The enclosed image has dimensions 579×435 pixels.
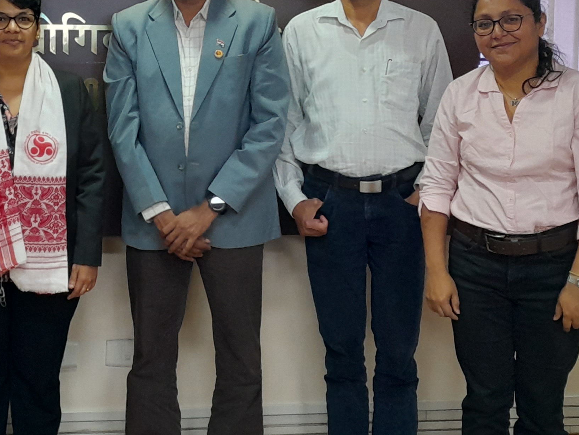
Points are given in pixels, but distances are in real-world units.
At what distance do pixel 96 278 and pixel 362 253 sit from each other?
0.87 m

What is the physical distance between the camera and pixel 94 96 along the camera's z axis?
9.97ft

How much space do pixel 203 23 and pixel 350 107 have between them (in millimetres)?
533

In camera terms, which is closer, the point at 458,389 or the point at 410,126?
the point at 410,126

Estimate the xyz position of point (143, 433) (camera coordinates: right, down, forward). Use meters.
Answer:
(-0.46, 0.66, 2.91)

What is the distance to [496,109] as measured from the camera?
2570mm

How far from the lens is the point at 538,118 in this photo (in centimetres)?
254

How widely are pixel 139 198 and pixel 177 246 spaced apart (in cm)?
18

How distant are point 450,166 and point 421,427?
1.27m

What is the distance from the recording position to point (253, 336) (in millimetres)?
2939

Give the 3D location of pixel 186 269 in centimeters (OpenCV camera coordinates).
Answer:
(-33, 16, 291)

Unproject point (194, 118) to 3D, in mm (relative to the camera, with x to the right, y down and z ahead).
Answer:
(-286, -297, 2762)

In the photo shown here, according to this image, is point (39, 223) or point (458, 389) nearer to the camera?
point (39, 223)

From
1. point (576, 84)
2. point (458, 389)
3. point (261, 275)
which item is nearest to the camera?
point (576, 84)

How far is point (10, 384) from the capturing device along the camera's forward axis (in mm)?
2767

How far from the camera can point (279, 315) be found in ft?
11.2

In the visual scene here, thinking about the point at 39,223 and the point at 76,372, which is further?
the point at 76,372

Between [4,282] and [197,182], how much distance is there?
0.64m

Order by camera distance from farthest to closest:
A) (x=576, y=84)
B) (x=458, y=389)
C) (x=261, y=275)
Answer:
(x=458, y=389)
(x=261, y=275)
(x=576, y=84)

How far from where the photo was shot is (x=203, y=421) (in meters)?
3.40

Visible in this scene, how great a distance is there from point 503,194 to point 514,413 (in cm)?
137

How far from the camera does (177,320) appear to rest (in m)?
2.91

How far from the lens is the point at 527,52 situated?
251cm
